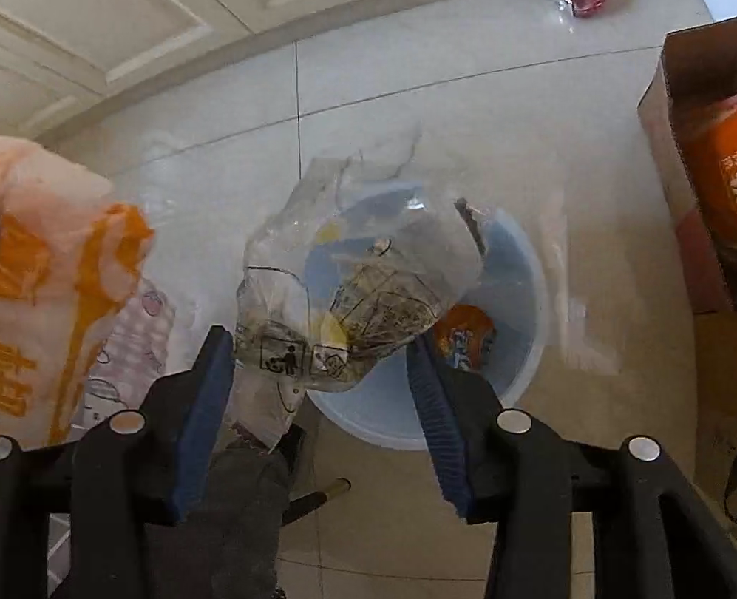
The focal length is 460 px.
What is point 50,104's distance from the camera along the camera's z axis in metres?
0.808

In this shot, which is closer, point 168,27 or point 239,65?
point 168,27

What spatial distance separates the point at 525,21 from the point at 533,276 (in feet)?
1.702

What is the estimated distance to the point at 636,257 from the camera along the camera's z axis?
572 mm

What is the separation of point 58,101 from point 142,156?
0.261 m

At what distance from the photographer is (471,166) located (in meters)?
0.657

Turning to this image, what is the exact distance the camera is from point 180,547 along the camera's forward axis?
9.91 inches

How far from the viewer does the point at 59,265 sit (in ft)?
0.268

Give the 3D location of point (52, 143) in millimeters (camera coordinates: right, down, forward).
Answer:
(-896, -413, 1016)

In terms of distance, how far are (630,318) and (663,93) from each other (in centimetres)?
30.7

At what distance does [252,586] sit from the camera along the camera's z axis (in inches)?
10.96

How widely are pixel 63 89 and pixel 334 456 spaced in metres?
0.930

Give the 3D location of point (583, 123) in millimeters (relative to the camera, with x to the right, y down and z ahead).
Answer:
(333, -248, 599)

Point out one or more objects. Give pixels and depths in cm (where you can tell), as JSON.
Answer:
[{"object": "open cardboard box", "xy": [678, 121], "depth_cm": 41.9}, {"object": "bin", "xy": [527, 328], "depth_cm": 40.2}, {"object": "crumpled clear printed wrapper", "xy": [353, 276]}]

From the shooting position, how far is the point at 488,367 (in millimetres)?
567

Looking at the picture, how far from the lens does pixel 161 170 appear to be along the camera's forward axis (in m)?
0.861

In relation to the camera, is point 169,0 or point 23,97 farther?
point 23,97

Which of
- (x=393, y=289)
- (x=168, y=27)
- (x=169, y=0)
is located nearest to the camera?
(x=393, y=289)
